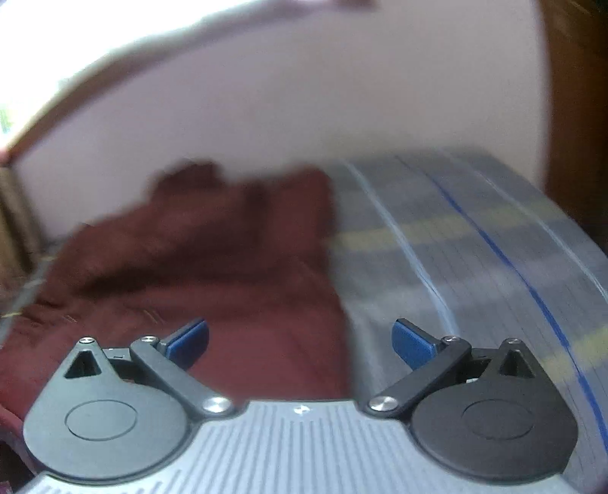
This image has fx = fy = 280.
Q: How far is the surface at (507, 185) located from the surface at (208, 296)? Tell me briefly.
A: Estimated: 505 millimeters.
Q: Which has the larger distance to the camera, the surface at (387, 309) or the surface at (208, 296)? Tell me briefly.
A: I think the surface at (208, 296).
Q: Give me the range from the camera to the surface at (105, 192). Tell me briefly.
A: The camera is 673 millimeters from the surface at (105, 192).
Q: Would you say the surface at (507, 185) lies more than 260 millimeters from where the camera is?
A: yes
